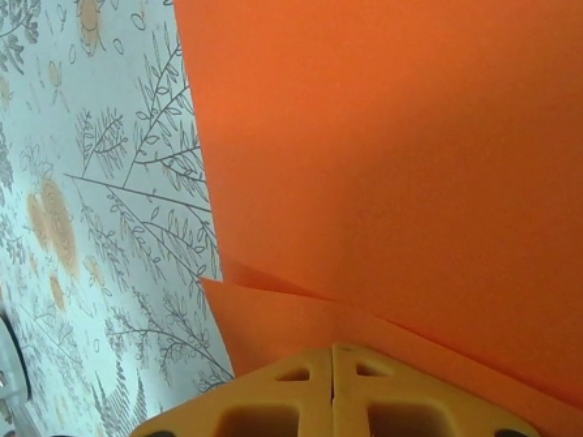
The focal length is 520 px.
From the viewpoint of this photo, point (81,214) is 21 cm away.
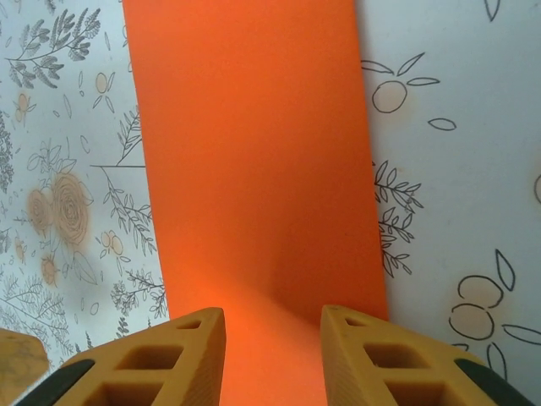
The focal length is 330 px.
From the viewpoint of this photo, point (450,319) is 8 cm away.
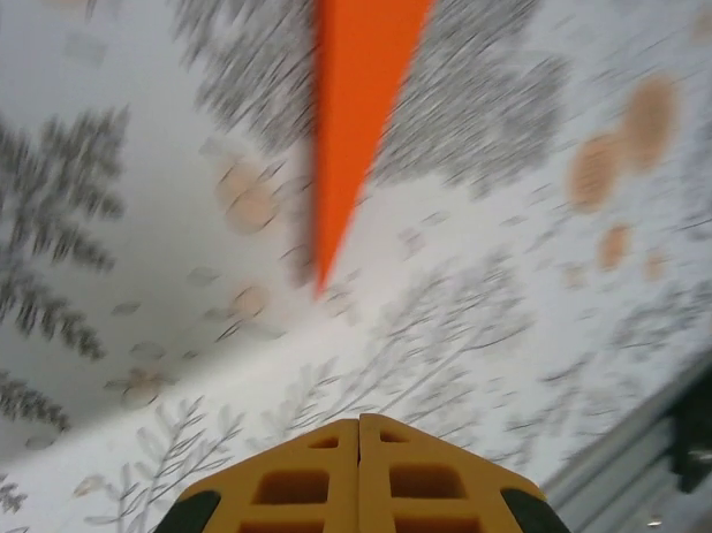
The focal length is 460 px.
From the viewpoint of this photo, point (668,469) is 28 cm away.
